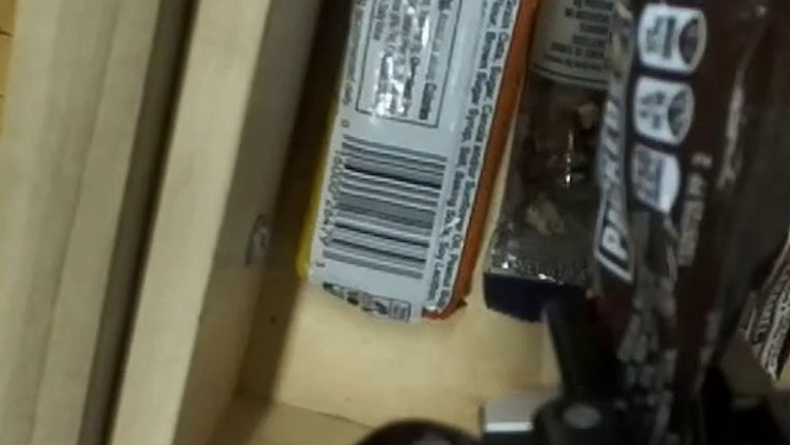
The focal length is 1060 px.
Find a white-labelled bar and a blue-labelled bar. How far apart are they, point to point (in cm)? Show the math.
White-labelled bar: at (424, 62), depth ≈ 23.4 cm
Blue-labelled bar: at (573, 10), depth ≈ 23.8 cm
Gap in the image plane ≈ 3.5 cm
Depth gap = 23.8 - 23.4 = 0.4 cm
Distance = √(gap in the image plane² + depth gap²) = √(3.5² + 0.4²) = 3.5 cm
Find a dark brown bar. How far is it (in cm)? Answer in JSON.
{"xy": [739, 62], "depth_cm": 11.4}
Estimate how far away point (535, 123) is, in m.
0.25
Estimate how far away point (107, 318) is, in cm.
17.6
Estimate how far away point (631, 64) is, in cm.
12.2
